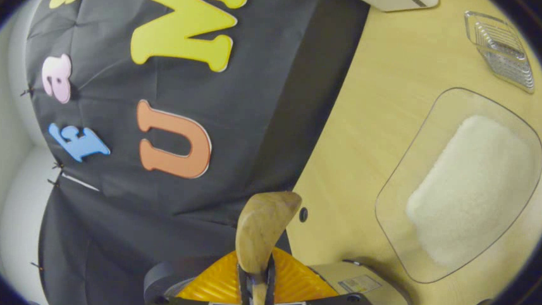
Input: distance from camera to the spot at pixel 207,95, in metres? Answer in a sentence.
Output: From the lens, the spot at pixel 207,95 is about 0.576 metres away.
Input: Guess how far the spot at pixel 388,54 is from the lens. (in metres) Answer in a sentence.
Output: In camera coordinates, the spot at pixel 388,54 has a depth of 0.395 metres.
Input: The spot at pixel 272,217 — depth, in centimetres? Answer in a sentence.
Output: Along the camera's viewing axis, the spot at pixel 272,217 is 10.1 centimetres out.
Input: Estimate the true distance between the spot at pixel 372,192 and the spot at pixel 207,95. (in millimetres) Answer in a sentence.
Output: A string stretched from the spot at pixel 372,192 to the spot at pixel 207,95 would measure 518 millimetres.
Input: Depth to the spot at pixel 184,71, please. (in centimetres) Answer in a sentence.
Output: The range from the camera to the spot at pixel 184,71 is 51.9 centimetres.
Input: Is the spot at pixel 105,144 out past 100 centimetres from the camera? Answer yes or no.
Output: no
